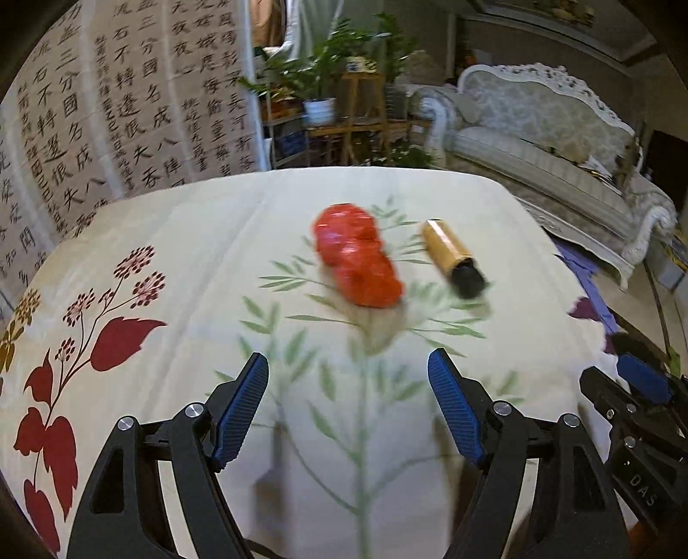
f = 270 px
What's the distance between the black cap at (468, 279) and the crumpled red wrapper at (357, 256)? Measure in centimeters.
roughly 7.8 centimeters
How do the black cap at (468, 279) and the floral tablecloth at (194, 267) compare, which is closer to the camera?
the black cap
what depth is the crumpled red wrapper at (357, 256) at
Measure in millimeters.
roughly 150 millimeters
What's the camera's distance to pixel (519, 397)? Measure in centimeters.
roughly 12.0 centimeters
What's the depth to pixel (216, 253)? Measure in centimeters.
roughly 21.5 centimeters
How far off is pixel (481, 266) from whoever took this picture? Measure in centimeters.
roughly 19.6 centimeters
